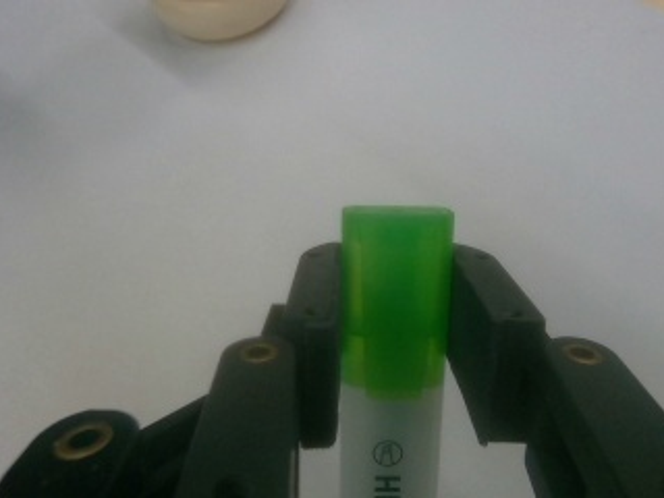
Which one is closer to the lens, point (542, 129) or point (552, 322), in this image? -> point (552, 322)
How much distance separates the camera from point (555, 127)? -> 25.1 cm
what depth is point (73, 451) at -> 5.9 cm
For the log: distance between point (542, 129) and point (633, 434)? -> 23.4 cm
